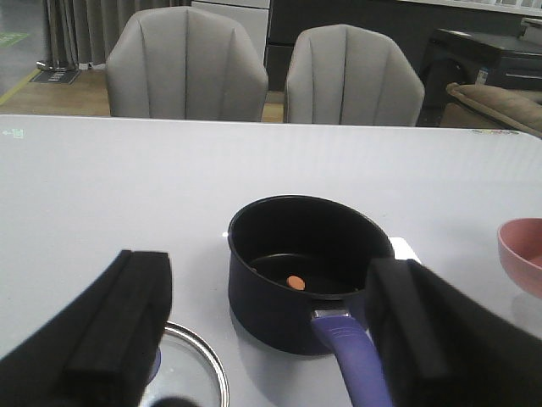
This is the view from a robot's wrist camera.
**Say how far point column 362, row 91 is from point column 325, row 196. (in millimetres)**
752 mm

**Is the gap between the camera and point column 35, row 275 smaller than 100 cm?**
yes

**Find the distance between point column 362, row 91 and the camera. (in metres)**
1.340 m

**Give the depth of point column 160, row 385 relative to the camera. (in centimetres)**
36.3 cm

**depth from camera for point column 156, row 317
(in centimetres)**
9.9 cm

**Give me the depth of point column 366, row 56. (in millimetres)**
1326 mm

